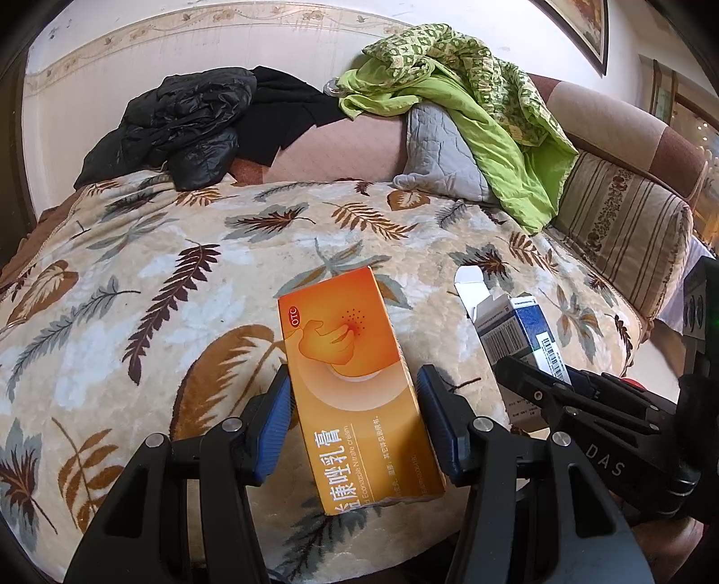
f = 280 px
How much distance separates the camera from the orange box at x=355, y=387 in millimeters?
Around 100 mm.
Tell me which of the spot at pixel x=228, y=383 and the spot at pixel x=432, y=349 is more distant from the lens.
The spot at pixel x=432, y=349.
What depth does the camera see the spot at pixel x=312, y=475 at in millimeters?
Around 159 mm.
